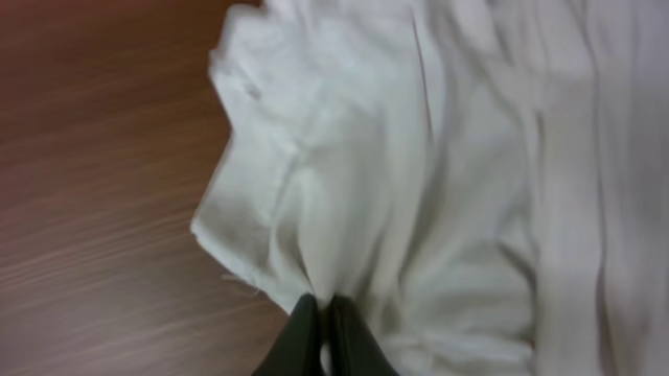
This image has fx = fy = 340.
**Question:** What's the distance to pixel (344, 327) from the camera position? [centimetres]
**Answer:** It's 7.2 centimetres away.

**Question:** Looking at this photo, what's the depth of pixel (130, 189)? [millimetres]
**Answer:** It's roughly 150 millimetres from the lens.

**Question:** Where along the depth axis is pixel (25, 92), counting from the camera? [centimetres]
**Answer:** About 17.0 centimetres from the camera.

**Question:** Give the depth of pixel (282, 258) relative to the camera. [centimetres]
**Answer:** Approximately 12.8 centimetres.

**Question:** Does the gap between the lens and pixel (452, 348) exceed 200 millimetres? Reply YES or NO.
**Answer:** NO.

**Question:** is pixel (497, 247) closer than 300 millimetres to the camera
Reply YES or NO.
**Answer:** YES.

